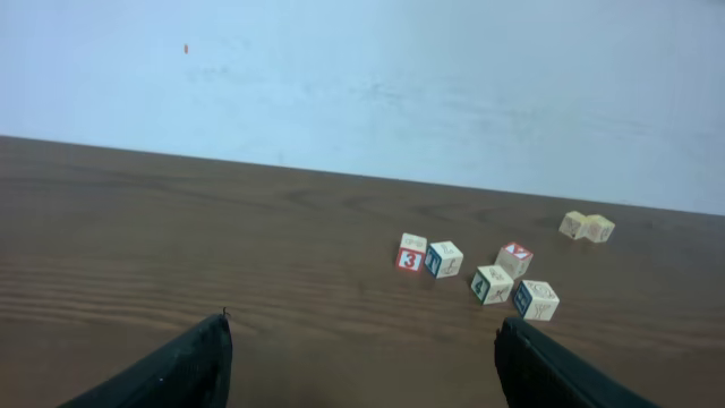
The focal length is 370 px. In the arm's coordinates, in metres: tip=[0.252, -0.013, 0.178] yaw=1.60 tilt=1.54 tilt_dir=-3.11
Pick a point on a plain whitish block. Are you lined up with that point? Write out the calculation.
Plain whitish block: pixel (492, 285)
Going straight down, the gripper lands: below the picture
Offset right in the picture ≈ 0.157 m
Offset up in the picture ≈ 0.226 m
Picture right, in the arm's axes = (cos(yaw), sin(yaw)) = (cos(1.60), sin(1.60)) = (-0.029, 1.000)
Picture up, in the arm's axes = (-sin(yaw), cos(yaw)) = (-1.000, -0.029)
Move = offset right · picture right + offset up · picture up = 0.157 · (-0.029, 1.000) + 0.226 · (-1.000, -0.029) = (-0.231, 0.150) m
Goal = tip + move = (0.252, -0.013) + (-0.231, 0.150) = (0.021, 0.137) m
Distance to move = √((-0.231)² + 0.150²) = 0.275 m
Lined up (within 0.02 m)? 0.275 ≥ 0.02, so no
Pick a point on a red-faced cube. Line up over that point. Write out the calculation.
Red-faced cube: pixel (411, 253)
Going straight down, the gripper lands: below the picture
Offset right in the picture ≈ 0.078 m
Offset up in the picture ≈ 0.269 m
Picture right, in the arm's axes = (cos(yaw), sin(yaw)) = (cos(1.60), sin(1.60)) = (-0.029, 1.000)
Picture up, in the arm's axes = (-sin(yaw), cos(yaw)) = (-1.000, -0.029)
Move = offset right · picture right + offset up · picture up = 0.078 · (-0.029, 1.000) + 0.269 · (-1.000, -0.029) = (-0.271, 0.070) m
Goal = tip + move = (0.252, -0.013) + (-0.271, 0.070) = (-0.019, 0.057) m
Distance to move = √((-0.271)² + 0.070²) = 0.280 m
Lined up before moving (within 0.02 m)? 0.280 ≥ 0.02, so no
